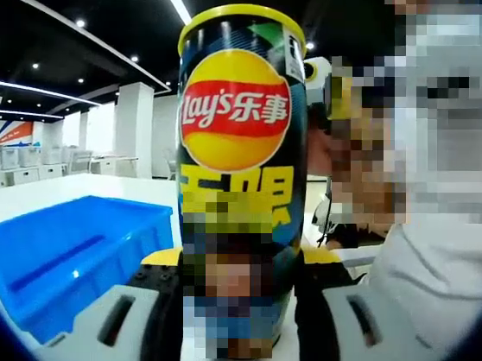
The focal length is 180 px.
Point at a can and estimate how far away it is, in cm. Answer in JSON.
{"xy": [241, 106], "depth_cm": 5.7}
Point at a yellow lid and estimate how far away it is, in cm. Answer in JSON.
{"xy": [239, 8], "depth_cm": 5.3}
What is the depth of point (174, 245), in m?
0.249
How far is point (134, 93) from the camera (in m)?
3.579
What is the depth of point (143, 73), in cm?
354.2
